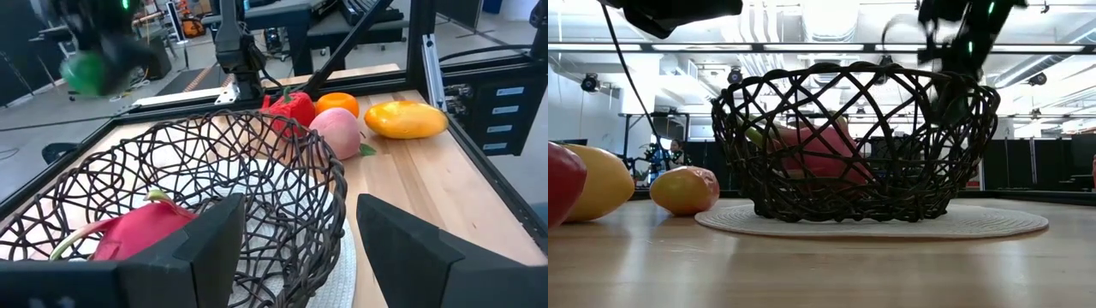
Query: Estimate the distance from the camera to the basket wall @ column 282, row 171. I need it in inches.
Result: 16
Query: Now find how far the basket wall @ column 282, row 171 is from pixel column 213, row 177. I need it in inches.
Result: 4
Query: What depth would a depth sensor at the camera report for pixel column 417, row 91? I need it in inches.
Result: 24
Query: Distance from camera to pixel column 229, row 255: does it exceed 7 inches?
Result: Nope
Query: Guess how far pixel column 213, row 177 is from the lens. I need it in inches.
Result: 17
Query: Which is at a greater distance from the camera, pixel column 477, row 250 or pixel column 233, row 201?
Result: pixel column 233, row 201
